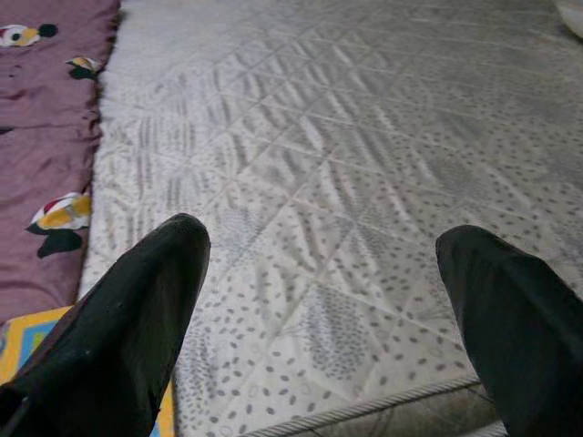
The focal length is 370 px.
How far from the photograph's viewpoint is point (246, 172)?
558mm

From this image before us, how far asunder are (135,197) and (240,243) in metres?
0.199

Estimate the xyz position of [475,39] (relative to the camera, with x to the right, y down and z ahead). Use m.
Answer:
(0.391, -0.379, 0.787)

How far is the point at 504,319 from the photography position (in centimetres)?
7.4

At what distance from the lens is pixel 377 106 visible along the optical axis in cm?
64.3

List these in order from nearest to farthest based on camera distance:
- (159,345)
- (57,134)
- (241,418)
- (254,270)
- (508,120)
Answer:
1. (159,345)
2. (241,418)
3. (254,270)
4. (508,120)
5. (57,134)

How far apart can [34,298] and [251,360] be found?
26.8 centimetres

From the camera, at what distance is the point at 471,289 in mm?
87

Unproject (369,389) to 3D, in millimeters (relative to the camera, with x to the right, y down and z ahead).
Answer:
(71, 160, 341)

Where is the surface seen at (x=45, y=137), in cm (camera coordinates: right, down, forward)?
(-44.2, -14.2, 65.6)

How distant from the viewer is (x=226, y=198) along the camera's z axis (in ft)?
1.728

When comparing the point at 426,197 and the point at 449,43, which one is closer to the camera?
the point at 426,197

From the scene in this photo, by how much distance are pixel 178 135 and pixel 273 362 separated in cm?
43.9

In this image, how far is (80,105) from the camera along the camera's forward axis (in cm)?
72.0

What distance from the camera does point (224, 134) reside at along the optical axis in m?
0.631

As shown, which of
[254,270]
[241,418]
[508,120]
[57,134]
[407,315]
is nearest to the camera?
[241,418]

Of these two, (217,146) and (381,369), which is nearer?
(381,369)

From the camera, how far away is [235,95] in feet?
2.350

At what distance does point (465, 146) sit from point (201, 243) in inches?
21.54

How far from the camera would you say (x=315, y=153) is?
1.877ft

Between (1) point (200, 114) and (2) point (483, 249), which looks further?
(1) point (200, 114)

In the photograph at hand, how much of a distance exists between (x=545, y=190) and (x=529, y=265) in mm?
492

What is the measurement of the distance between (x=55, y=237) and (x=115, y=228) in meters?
0.073
